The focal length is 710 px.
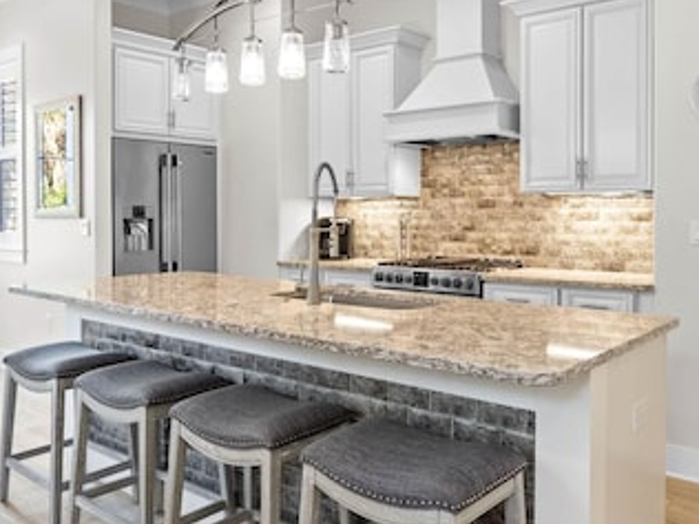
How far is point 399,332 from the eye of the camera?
1.99 m

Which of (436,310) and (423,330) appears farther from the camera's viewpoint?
(436,310)

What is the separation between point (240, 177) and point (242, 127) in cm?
39

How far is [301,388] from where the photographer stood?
2.43 metres

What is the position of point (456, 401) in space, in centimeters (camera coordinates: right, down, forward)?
(31, 39, 203)

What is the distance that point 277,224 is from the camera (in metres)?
5.24

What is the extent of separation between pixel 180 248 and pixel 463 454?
12.6 feet

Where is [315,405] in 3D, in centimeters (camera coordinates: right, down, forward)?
(-10, 43, 213)

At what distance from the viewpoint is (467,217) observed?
4919mm

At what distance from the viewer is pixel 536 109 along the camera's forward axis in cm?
410

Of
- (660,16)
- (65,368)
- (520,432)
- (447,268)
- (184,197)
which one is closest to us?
(520,432)

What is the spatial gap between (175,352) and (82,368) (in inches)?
14.0

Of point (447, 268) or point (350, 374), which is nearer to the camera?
point (350, 374)

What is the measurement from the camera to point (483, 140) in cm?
466

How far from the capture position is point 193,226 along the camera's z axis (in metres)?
5.33

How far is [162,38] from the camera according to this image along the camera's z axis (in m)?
5.45

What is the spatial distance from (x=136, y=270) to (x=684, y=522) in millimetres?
3580

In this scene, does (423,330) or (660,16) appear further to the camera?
(660,16)

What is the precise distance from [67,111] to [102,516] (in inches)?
122

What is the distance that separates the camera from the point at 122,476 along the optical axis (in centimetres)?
313

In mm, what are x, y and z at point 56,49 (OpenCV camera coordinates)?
(-2045, -1487, 4849)

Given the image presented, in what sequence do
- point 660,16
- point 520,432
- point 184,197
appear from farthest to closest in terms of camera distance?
point 184,197, point 660,16, point 520,432

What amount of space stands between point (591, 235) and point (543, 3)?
4.64ft
